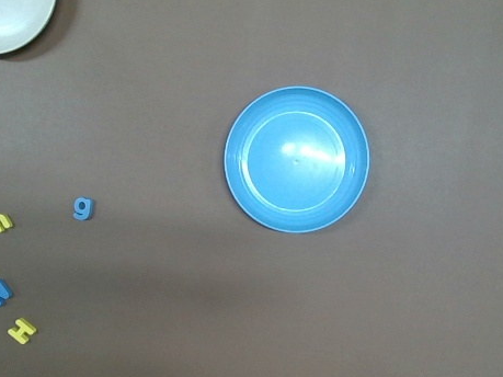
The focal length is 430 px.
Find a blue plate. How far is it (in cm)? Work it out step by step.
Position in the image: (297, 148)
Endpoints: (296, 87), (296, 232)
Span in pixels = 232 - 87 = 145 px
True span ~ 19.7 cm
Distance = focal length * true span / span in pixels = 430 * 19.7 / 145 = 58.4 cm
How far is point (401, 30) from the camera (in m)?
0.572
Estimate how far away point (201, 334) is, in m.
0.638
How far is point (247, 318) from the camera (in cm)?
63.3
